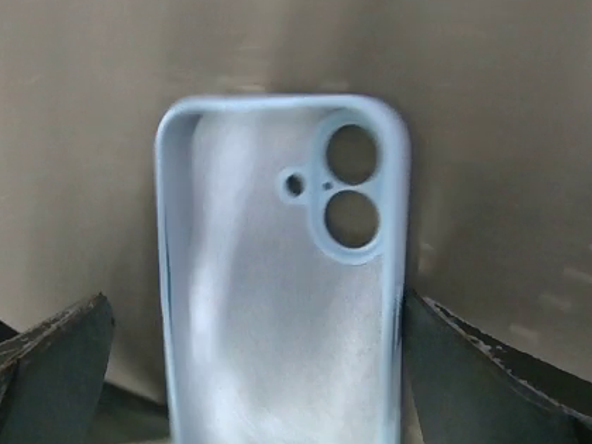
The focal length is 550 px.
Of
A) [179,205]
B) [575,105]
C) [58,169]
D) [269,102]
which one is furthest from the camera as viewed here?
[58,169]

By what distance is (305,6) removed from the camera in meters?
0.15

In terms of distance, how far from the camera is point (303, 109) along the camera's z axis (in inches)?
6.06

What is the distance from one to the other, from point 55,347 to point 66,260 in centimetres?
11.2

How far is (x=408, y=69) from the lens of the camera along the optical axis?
0.14 m

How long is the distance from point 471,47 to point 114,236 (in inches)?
5.23

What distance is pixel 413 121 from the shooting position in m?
0.14

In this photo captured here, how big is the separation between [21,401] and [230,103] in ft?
0.33

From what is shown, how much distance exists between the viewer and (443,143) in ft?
0.46

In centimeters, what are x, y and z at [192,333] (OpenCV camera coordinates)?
(-3.6, 3.8, 18.7)

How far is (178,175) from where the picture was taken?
175 mm

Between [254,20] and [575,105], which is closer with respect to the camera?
[575,105]

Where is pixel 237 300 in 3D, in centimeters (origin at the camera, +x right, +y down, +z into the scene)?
(-1.9, 2.5, 17.7)

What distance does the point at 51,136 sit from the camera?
20.1cm

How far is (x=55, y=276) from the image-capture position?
8.47 inches

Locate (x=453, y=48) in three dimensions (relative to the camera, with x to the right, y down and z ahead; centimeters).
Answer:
(3.8, -4.2, 13.6)

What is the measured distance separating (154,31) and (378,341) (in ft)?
0.38

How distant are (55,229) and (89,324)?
0.317 feet

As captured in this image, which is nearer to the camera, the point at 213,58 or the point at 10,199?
the point at 213,58

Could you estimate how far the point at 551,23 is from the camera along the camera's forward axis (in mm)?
126

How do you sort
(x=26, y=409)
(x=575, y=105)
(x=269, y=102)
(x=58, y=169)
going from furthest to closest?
1. (x=58, y=169)
2. (x=269, y=102)
3. (x=575, y=105)
4. (x=26, y=409)

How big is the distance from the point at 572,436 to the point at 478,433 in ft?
0.10

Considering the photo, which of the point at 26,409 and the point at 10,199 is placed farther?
the point at 10,199
